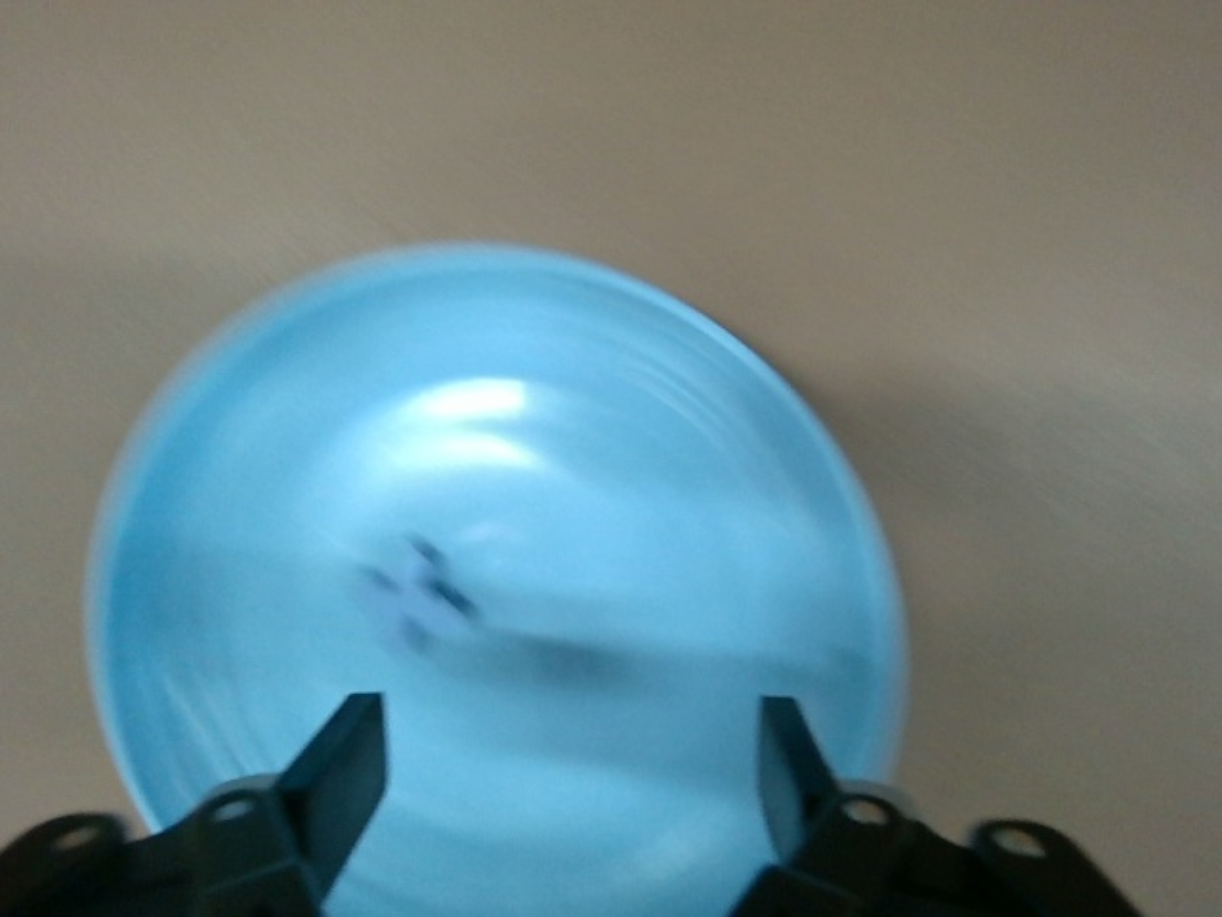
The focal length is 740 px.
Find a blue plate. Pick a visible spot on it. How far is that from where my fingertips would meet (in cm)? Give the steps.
Where the fingertips would meet: pixel (570, 746), depth: about 16.4 cm
Blue plate: pixel (485, 486), depth: about 19.3 cm
Forward = object depth - fingertip depth = 19.3 - 16.4 = 2.9 cm
Right of the fingertips: about -2.4 cm
Down from the fingertips: about -5.7 cm
Distance = sqrt(forward^2 + right^2 + down^2) = sqrt(2.9^2 + (-2.4)^2 + (-5.7)^2) = 6.8 cm
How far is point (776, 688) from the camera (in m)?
0.192
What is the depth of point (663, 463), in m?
0.187
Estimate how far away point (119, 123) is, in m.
0.194
